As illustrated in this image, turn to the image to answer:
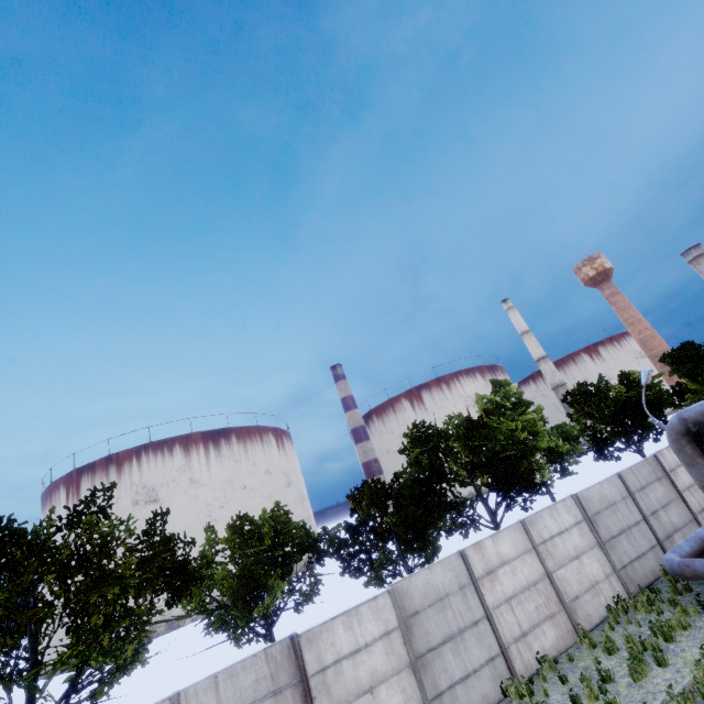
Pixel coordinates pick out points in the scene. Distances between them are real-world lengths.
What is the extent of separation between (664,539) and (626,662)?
23.4 ft

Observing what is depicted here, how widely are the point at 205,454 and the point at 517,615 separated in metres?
67.9

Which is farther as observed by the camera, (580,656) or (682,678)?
(580,656)

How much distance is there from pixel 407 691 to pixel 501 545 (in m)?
5.25

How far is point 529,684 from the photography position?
32.1 ft

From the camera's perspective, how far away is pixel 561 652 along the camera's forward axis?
1112cm

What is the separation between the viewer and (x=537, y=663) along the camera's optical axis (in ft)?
35.3

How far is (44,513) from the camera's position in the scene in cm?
6819

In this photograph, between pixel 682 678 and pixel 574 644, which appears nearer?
pixel 682 678

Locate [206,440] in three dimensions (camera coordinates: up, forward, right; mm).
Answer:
(-17719, 70438, -29166)

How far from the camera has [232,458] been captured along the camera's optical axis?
71312 millimetres

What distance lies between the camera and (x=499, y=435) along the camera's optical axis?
14.9 metres

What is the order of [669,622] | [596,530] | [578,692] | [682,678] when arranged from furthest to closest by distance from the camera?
1. [596,530]
2. [669,622]
3. [578,692]
4. [682,678]

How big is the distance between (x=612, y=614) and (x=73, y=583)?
53.9 feet

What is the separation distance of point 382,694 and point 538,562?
266 inches

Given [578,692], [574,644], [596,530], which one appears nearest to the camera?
[578,692]

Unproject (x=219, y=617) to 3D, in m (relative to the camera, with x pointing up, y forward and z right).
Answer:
(-10.68, 14.15, -5.33)

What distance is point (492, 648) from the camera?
10625 millimetres

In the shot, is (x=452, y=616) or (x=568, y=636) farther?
(x=568, y=636)

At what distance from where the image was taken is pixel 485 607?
11094 millimetres

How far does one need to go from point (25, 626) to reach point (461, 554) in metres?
12.2

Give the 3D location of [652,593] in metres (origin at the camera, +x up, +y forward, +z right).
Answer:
(-8.61, 12.55, 10.73)

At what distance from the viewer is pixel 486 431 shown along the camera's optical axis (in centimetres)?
1581
